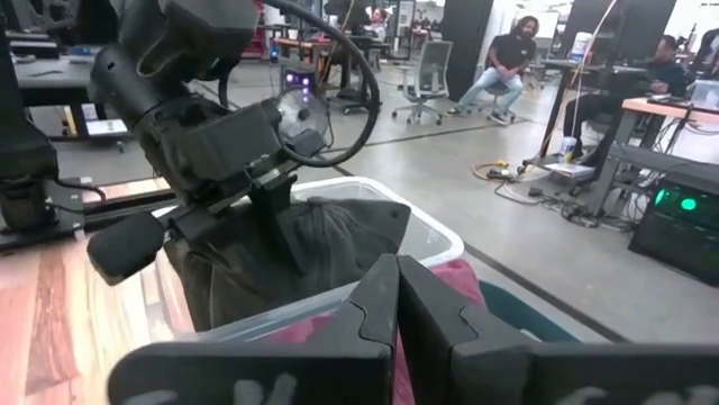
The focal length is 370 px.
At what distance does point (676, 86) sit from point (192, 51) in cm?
311.6

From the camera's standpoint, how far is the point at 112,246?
0.715 ft

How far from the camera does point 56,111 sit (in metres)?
2.981

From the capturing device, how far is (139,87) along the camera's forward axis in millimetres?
235

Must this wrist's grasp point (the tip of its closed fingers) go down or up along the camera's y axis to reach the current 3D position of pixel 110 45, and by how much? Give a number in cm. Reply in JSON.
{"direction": "up", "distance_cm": 12.0}

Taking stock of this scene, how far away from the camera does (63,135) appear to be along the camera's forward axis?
2.930 meters

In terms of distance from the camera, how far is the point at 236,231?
10.41 inches

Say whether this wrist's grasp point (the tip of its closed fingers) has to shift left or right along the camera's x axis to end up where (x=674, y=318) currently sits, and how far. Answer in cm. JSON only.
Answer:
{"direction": "right", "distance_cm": 144.7}

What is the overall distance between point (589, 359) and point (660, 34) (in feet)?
11.016

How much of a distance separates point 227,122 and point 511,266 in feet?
6.568

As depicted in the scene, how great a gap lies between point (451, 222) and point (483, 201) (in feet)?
1.452

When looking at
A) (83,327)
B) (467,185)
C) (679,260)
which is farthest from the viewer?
(467,185)

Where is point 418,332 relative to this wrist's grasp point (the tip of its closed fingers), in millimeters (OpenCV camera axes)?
(2, 9, -31)

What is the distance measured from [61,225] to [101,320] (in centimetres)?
21.5

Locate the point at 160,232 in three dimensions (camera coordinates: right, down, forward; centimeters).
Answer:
(-13.2, 1.8, 23.8)

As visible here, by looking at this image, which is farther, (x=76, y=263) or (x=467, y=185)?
(x=467, y=185)

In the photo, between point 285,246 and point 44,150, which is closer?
point 285,246

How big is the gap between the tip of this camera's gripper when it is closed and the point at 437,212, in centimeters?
240.6

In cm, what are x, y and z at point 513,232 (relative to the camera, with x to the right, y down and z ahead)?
(96.1, 17.6, 229.1)

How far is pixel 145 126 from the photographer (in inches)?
9.29

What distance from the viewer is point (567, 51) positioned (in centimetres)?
275.1

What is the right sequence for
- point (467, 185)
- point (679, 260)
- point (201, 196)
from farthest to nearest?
point (467, 185) → point (679, 260) → point (201, 196)

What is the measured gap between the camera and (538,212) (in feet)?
8.405

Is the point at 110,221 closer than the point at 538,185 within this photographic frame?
Yes

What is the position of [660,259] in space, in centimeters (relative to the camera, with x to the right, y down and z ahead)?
(176.4, 32.4, 213.3)

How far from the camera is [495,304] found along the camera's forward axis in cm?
32.1

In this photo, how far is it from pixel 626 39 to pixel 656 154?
867 mm
